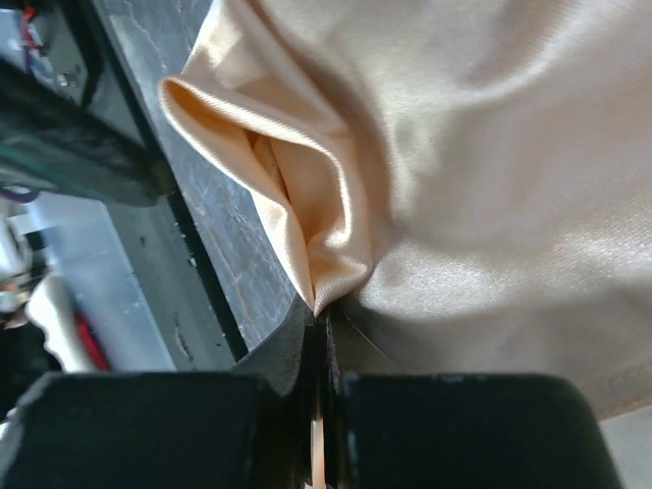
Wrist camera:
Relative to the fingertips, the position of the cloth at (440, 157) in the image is higher.
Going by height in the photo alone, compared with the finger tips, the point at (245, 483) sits lower.
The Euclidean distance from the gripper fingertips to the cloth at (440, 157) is 7 cm.
